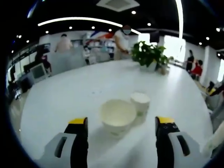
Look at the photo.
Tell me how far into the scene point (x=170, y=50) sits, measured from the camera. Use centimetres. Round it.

363

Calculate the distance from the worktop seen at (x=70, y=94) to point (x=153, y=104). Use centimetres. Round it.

38

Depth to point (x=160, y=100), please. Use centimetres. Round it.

29

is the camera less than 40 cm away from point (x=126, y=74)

No.

